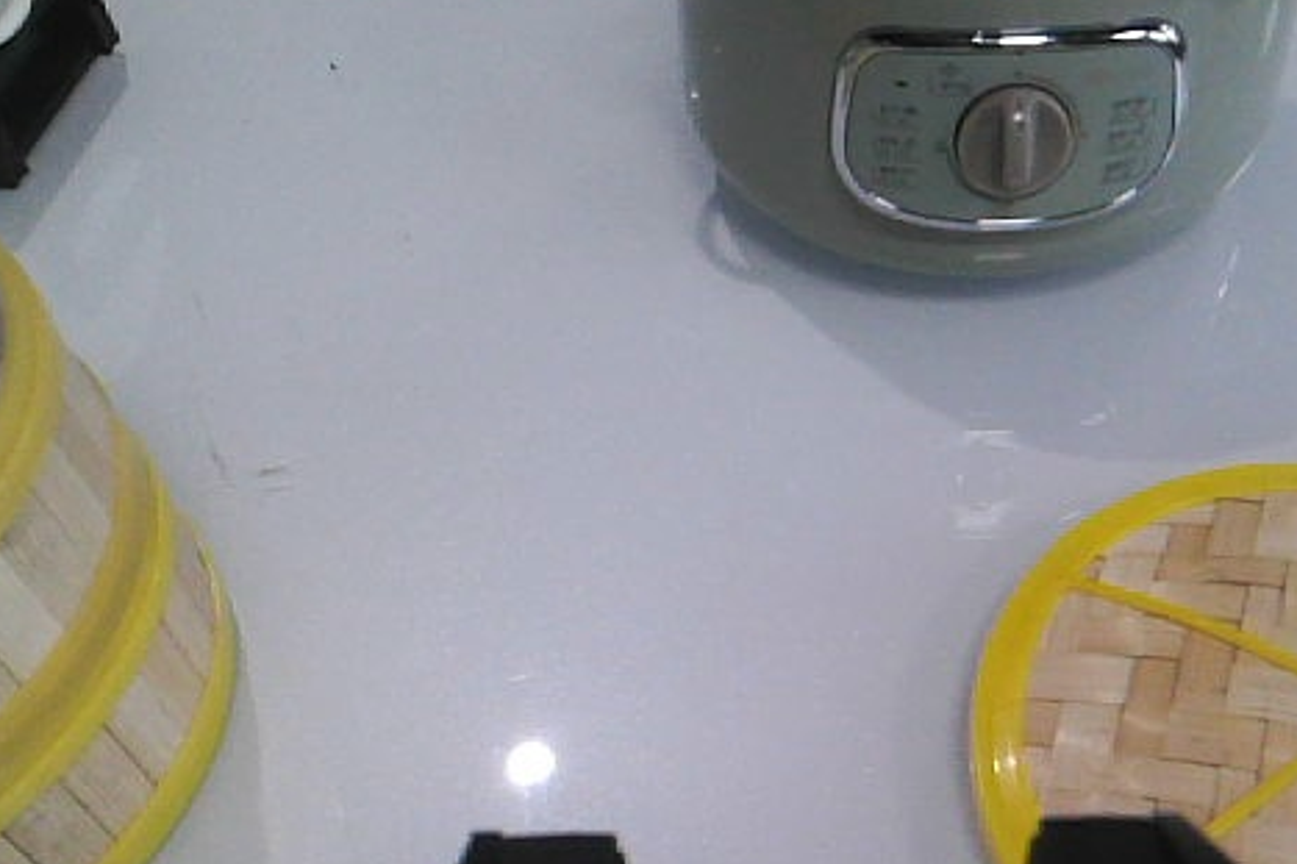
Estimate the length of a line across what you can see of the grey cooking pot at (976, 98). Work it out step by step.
True span: about 22.4 cm
Opposite edges: (690, 97), (1273, 97)
Span in the image = 1273 - 690 = 583 px
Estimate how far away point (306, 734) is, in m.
0.430
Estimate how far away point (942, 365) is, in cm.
52.7
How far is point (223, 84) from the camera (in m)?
0.657
